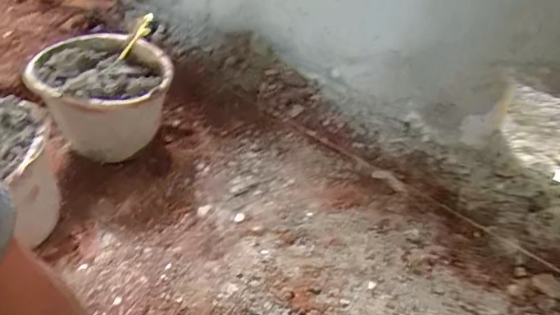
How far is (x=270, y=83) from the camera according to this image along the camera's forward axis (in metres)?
1.172

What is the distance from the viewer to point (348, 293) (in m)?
0.779

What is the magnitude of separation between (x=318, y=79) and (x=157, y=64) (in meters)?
0.391

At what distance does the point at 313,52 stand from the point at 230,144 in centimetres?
30.0

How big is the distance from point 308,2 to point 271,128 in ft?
0.976

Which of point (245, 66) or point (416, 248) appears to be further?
point (245, 66)

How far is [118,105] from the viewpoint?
857 millimetres

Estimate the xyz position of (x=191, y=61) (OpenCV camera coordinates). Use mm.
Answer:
(-245, -267, 1280)

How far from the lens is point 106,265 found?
2.640 ft

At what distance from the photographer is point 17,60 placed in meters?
1.334

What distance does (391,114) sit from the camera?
1032mm

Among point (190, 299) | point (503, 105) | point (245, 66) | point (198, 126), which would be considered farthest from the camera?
point (245, 66)

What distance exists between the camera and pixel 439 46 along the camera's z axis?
87.7 cm

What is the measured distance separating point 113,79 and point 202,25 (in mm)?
477

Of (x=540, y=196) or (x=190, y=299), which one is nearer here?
(x=190, y=299)

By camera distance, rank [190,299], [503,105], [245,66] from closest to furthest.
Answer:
[190,299]
[503,105]
[245,66]

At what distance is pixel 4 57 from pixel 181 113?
24.70 inches

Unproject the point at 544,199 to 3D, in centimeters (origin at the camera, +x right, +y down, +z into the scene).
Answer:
(49.8, 7.9, 88.3)

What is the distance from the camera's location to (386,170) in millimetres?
977

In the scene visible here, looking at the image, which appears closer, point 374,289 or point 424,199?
point 374,289

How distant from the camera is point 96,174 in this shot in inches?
37.71

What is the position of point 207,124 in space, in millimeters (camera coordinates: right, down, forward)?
(-174, -79, 1108)

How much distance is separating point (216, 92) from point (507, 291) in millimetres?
784
